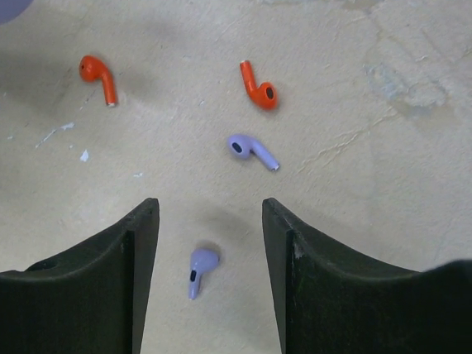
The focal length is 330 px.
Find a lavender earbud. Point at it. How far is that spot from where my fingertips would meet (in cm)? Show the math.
Where the fingertips would meet: pixel (210, 205), depth ~ 15.0 cm
Lavender earbud: pixel (241, 145), depth ~ 17.7 cm
Forward = object depth - fingertip depth = 17.7 - 15.0 = 2.7 cm
Right of the fingertips ~ 1.7 cm
Down from the fingertips ~ -3.0 cm
Straight-line distance = sqrt(forward**2 + right**2 + down**2) = sqrt(2.7**2 + 1.7**2 + (-3.0)**2) = 4.4 cm
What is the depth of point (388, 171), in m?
0.183
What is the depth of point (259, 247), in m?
0.195
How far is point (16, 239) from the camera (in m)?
0.215
